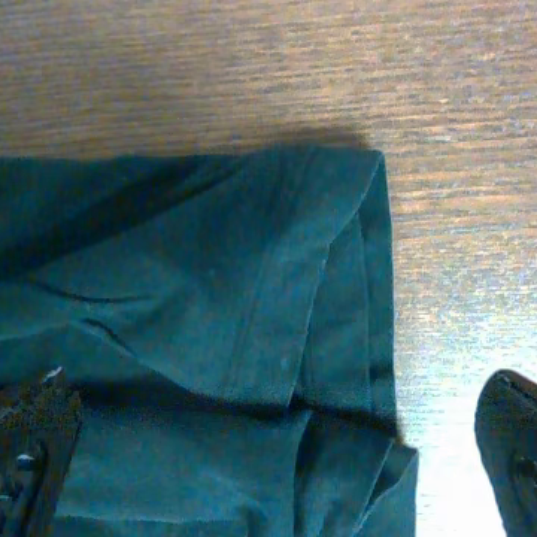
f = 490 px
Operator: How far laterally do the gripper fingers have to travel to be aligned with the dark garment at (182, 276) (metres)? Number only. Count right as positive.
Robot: -0.034
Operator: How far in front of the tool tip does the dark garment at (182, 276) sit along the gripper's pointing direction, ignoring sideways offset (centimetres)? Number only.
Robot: 8.3
